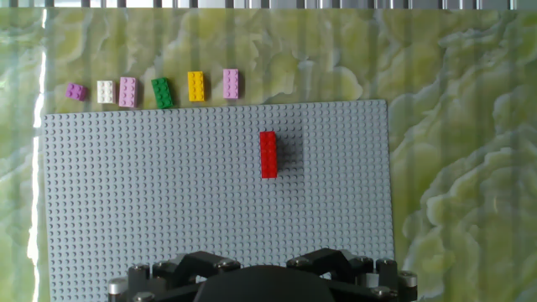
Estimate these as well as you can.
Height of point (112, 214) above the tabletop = 0.00 m.
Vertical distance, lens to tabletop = 0.42 m.
